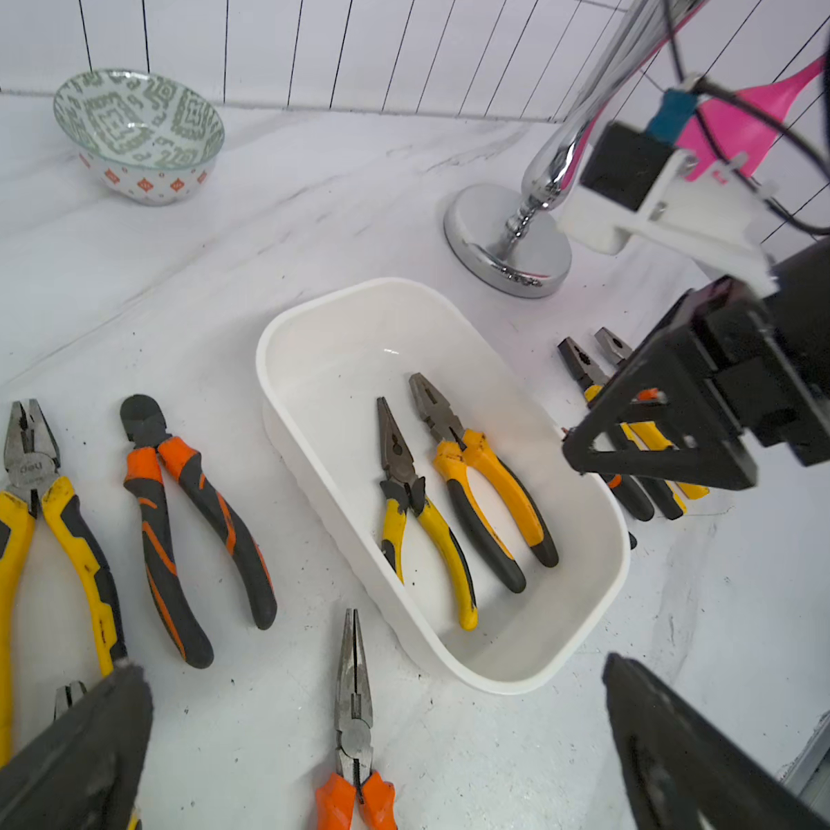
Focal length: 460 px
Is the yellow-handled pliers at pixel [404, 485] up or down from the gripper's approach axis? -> Down.
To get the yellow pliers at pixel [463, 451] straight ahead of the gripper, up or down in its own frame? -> Down.
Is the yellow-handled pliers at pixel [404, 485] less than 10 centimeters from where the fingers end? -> No.
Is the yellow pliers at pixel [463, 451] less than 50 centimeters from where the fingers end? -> Yes.
